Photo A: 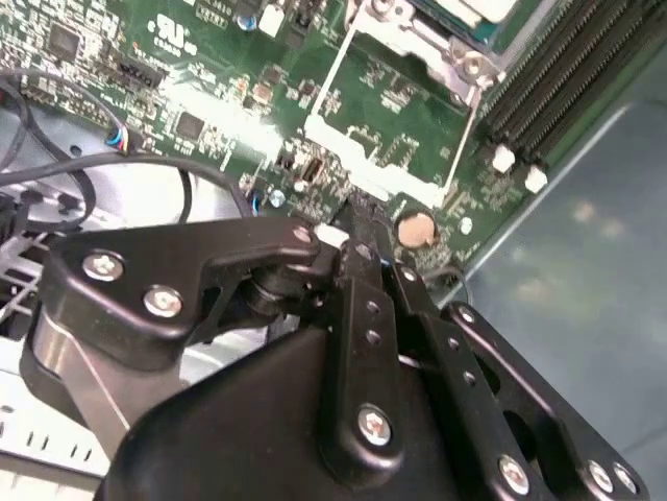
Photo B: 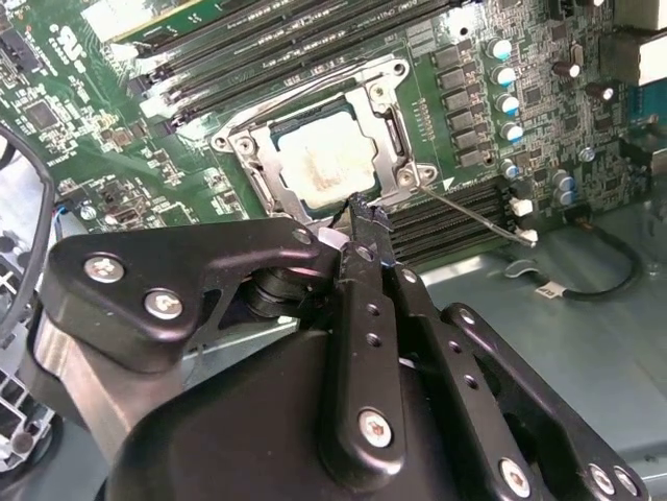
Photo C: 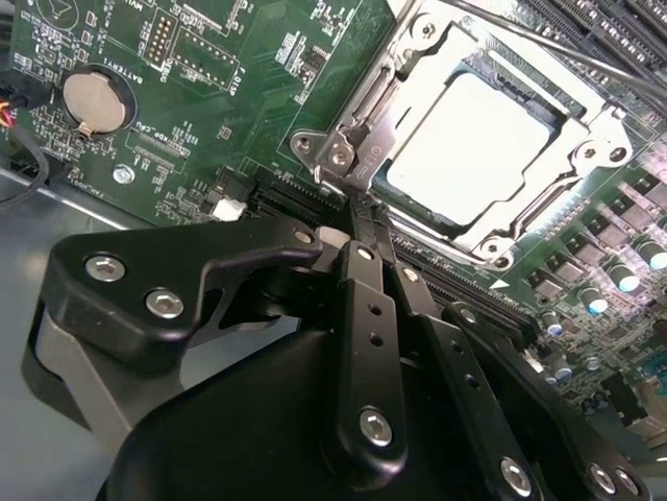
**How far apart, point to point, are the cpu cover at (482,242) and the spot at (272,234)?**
0.091 metres.

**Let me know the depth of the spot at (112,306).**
0.065 metres.

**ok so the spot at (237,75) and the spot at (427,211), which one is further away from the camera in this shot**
The spot at (427,211).

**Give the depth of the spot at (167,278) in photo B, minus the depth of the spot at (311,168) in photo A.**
-0.115 metres.

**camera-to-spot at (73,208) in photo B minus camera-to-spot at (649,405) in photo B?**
0.071 metres.

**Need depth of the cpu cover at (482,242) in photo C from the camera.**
0.159 metres.

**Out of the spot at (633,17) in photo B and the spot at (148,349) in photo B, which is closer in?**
The spot at (148,349) in photo B.

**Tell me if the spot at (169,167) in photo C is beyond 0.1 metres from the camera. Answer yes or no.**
Yes.

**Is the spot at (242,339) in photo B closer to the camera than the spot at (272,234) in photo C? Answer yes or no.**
No.

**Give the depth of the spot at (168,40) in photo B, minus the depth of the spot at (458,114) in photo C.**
0.045 metres.

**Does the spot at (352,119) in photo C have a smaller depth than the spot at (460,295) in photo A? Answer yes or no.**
Yes.

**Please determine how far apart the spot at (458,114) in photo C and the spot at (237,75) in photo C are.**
0.072 metres.

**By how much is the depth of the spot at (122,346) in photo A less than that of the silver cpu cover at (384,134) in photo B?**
0.137 metres.

